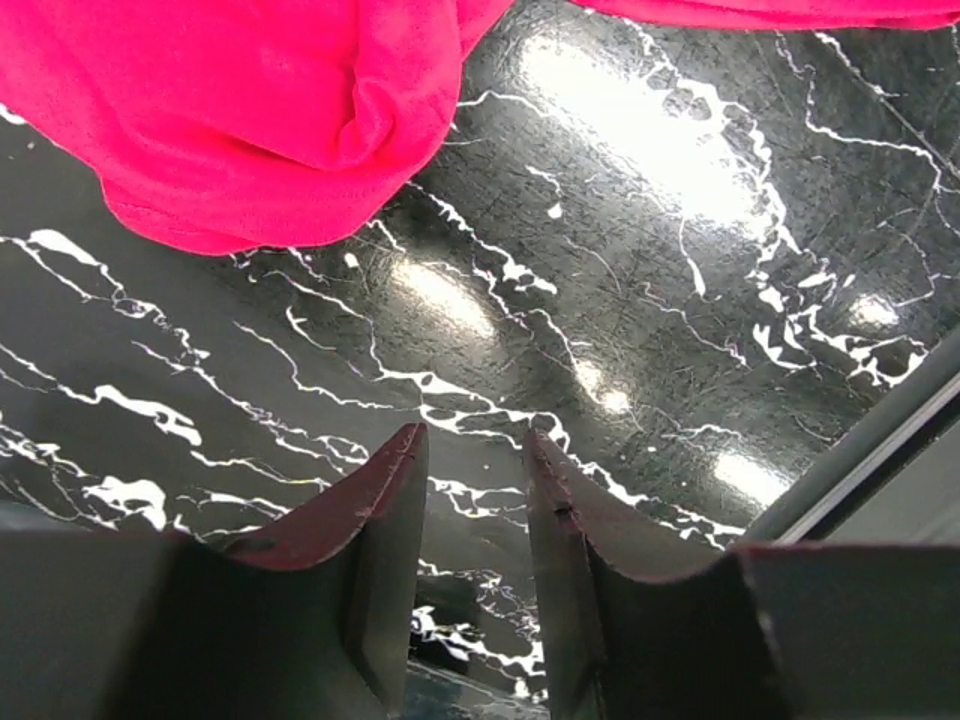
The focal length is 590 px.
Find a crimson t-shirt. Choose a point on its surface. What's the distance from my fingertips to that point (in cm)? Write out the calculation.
Where the fingertips would meet: pixel (474, 441), depth ≈ 14.9 cm
Crimson t-shirt: pixel (255, 119), depth ≈ 19.9 cm
Forward = object depth − fingertip depth = 19.9 − 14.9 = 5.0 cm
Right of the fingertips ≈ -7.6 cm
Down from the fingertips ≈ -10.4 cm
Total distance = √(forward² + right² + down²) = √(5.0² + (-7.6)² + (-10.4)²) = 13.8 cm
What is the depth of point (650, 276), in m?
0.263
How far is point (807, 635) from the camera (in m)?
0.035
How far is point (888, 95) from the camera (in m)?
0.236
